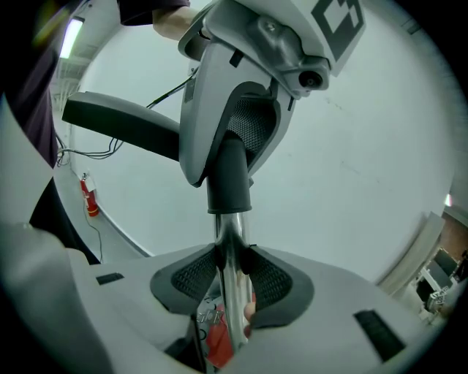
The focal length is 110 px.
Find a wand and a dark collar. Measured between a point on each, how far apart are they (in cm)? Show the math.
Wand: at (234, 256), depth ≈ 7.5 cm
Dark collar: at (230, 179), depth ≈ 10.5 cm
Offset across the image ≈ 6.0 cm
Depth offset = 10.5 - 7.5 = 3.0 cm
Total distance = √(offset across the image² + depth offset²) = √(6.0² + 3.0²) = 6.7 cm
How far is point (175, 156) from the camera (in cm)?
10.7
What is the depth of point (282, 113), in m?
0.109
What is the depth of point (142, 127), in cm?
7.7
